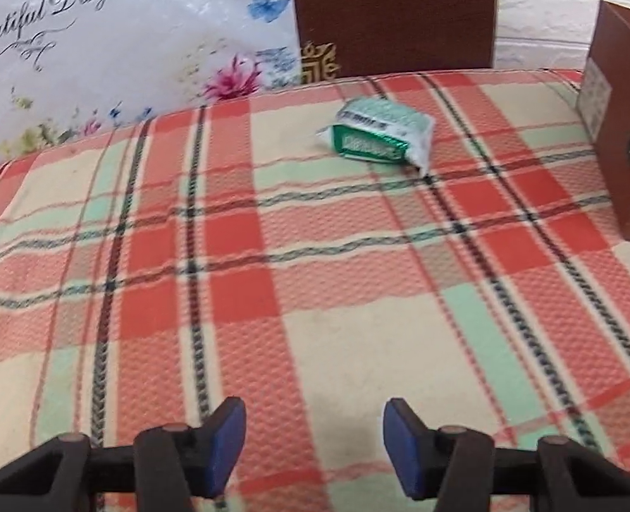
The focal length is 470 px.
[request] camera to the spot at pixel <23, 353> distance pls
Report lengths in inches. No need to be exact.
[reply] Approximately 8 in
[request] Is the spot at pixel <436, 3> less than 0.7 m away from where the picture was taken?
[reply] Yes
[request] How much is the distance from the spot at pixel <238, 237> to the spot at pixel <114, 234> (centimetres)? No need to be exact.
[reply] Approximately 8 cm
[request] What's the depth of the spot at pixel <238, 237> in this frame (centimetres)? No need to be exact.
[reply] Approximately 25 cm
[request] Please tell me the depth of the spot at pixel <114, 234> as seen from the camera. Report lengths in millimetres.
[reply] Approximately 262 mm
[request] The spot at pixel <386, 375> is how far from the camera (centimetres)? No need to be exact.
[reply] Approximately 19 cm
